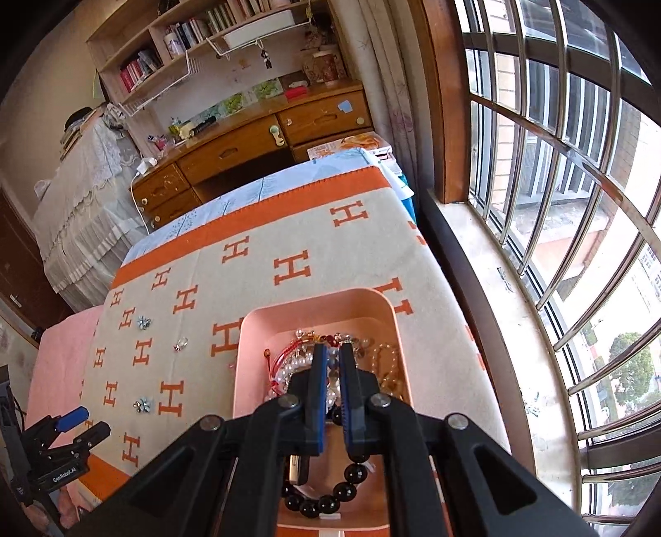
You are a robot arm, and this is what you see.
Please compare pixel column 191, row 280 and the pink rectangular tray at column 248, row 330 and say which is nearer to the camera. pink rectangular tray at column 248, row 330
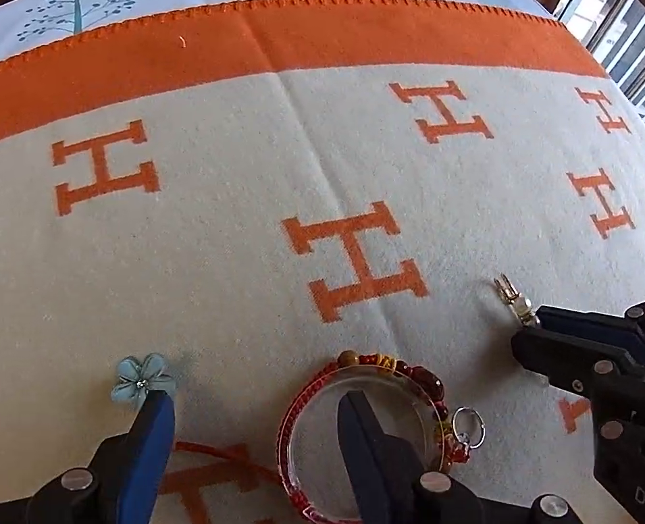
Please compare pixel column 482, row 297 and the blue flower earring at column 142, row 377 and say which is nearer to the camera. blue flower earring at column 142, row 377
